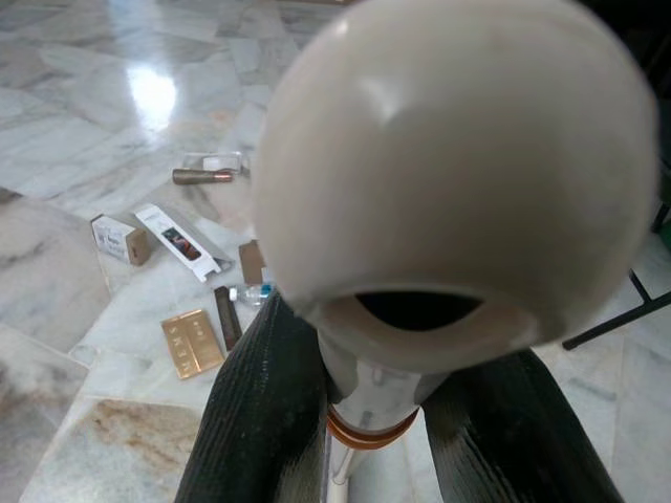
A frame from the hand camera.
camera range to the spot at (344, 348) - 61 millimetres
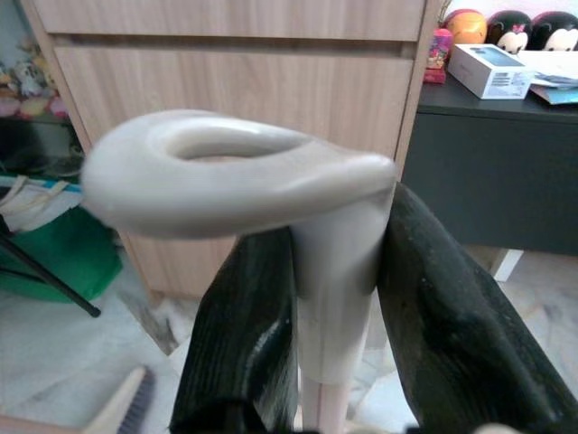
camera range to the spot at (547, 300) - 1011 millimetres
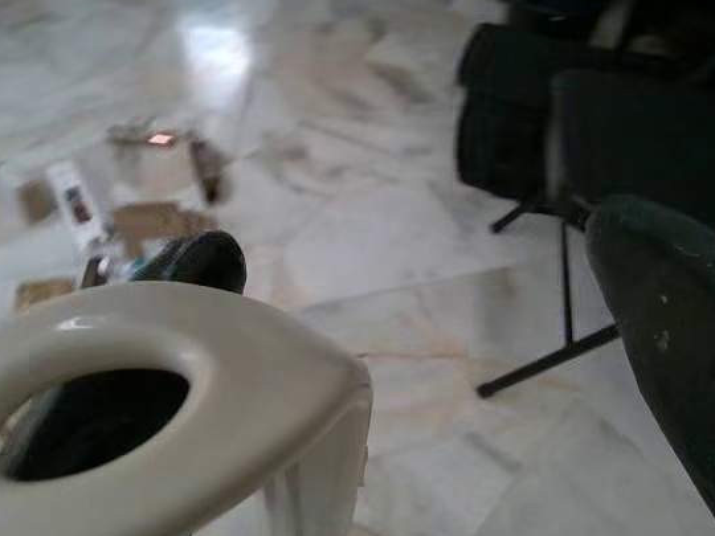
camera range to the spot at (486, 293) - 1005 millimetres
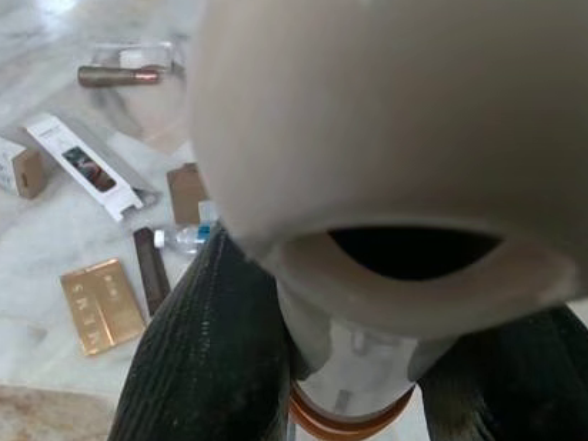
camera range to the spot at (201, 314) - 62 millimetres
